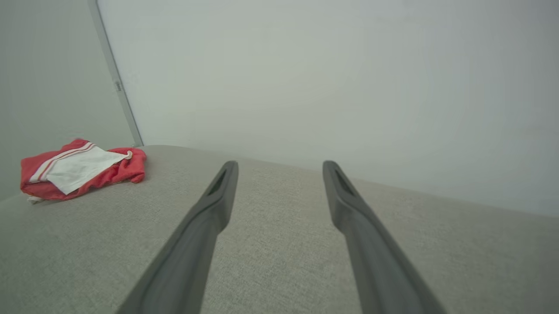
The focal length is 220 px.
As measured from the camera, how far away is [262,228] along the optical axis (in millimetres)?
258

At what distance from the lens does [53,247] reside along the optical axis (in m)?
0.250

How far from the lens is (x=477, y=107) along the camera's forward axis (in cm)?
38.9

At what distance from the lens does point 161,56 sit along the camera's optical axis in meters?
0.722

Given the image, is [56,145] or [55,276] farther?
[56,145]

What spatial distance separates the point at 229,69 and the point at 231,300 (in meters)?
0.581

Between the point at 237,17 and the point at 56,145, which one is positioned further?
the point at 56,145

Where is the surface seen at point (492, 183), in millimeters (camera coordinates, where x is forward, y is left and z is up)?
(423, -446, -59)

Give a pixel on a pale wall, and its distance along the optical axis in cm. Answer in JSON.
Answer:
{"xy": [306, 78], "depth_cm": 52.2}

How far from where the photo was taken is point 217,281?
0.653 ft

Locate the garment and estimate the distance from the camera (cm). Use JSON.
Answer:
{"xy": [78, 168], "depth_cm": 37.5}

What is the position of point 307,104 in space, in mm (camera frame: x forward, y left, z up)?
(545, -75, 131)

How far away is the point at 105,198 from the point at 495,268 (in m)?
0.519

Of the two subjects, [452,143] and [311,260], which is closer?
[311,260]

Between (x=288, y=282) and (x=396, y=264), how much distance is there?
0.534 feet

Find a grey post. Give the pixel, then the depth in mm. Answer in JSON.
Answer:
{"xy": [115, 83], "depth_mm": 862}

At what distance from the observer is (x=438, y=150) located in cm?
44.8

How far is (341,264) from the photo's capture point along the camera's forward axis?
20.8cm

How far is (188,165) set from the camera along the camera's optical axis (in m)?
0.449

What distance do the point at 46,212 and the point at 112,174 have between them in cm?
10.7
